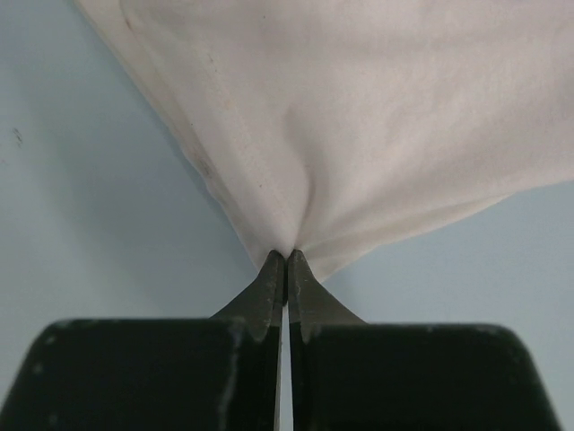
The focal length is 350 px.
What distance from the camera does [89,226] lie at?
0.16 meters

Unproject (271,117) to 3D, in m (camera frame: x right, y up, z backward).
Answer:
(-0.007, 0.039, -0.135)

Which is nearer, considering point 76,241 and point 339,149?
point 339,149

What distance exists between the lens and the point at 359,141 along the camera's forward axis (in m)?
0.13

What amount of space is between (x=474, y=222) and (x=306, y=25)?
0.10 metres

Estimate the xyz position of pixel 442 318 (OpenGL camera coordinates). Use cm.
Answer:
(6.7, -4.4, -15.4)

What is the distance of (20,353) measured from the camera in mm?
185

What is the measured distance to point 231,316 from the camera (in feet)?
0.27

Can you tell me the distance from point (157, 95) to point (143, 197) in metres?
0.04

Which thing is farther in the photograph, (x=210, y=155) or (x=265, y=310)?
(x=210, y=155)

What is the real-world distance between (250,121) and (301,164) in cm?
2.6

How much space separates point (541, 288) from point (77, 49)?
0.21 meters

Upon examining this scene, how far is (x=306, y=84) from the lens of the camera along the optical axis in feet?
0.42

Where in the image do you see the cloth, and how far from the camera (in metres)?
(377,127), 0.132 metres

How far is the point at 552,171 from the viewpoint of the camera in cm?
13.1

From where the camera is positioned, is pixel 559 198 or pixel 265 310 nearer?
pixel 265 310

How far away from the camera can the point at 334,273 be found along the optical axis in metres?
0.15

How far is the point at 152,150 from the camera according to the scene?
14.4 cm
